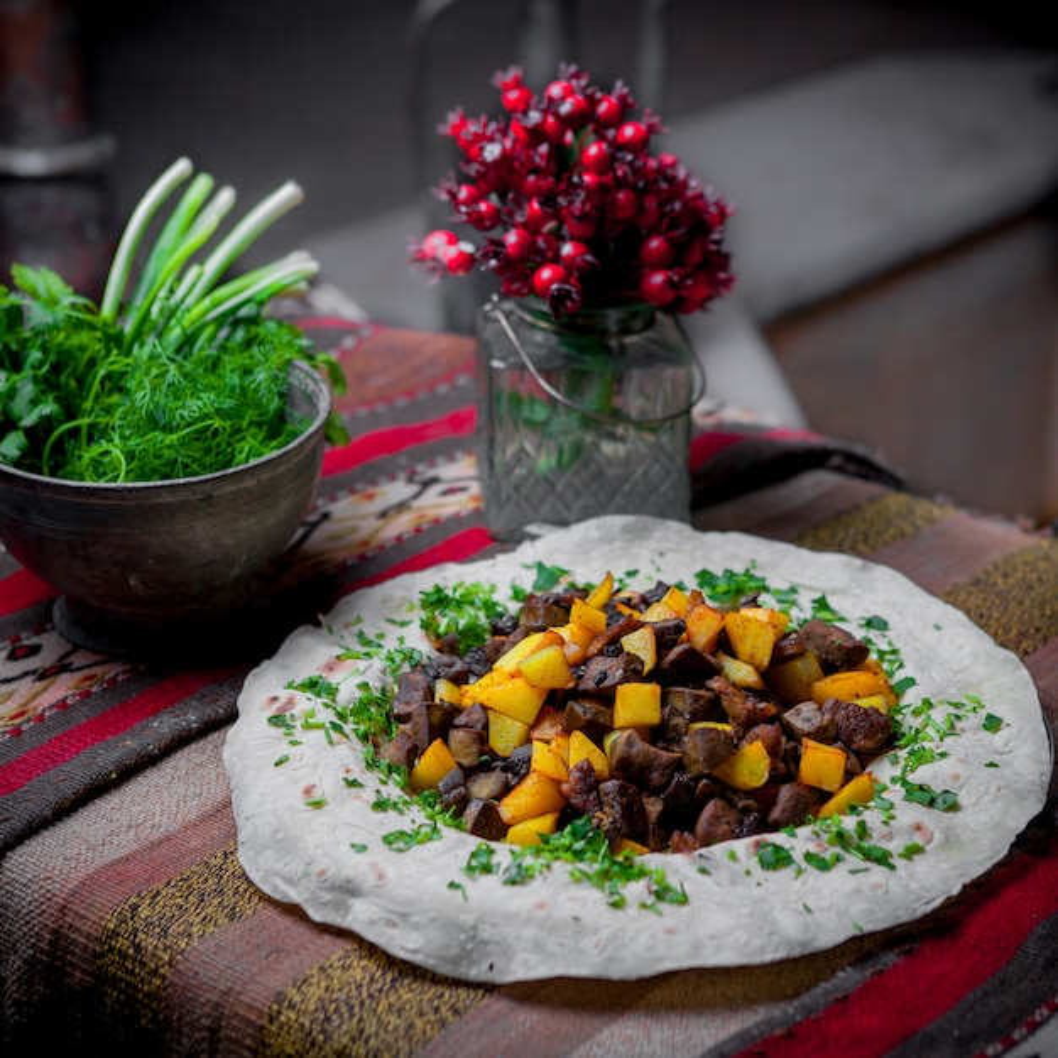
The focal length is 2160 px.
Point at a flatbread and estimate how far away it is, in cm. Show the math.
Location: (712, 876)
Edge pixels: (239, 822), (1050, 754)
Size in pixels = sqrt((1050 - 239)**2 + (822 - 754)**2) = 814 px
True size ~ 33.9 cm
Depth = focal length * true size / size in pixels = 2160 * 33.9 / 814 = 90.0 cm
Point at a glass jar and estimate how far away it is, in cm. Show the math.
Location: (582, 414)
Edge pixels: (482, 484), (688, 342)
Size in pixels = sqrt((688 - 482)**2 + (484 - 342)**2) = 250 px
True size ~ 13.4 cm
Depth = focal length * true size / size in pixels = 2160 * 13.4 / 250 = 115.8 cm
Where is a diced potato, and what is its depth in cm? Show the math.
Location: (506, 695)
Edge pixels: (465, 685), (543, 703)
Size in pixels = sqrt((543 - 465)**2 + (703 - 685)**2) = 80 px
True size ~ 3.5 cm
Depth = focal length * true size / size in pixels = 2160 * 3.5 / 80 = 94.5 cm
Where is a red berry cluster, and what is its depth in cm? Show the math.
Location: (578, 205)
Edge pixels: (440, 130), (727, 262)
Size in pixels = sqrt((727 - 440)**2 + (262 - 130)**2) = 316 px
True size ~ 16.0 cm
Depth = focal length * true size / size in pixels = 2160 * 16.0 / 316 = 109.4 cm
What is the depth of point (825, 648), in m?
0.99
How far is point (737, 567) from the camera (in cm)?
109.6
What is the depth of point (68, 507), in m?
1.00
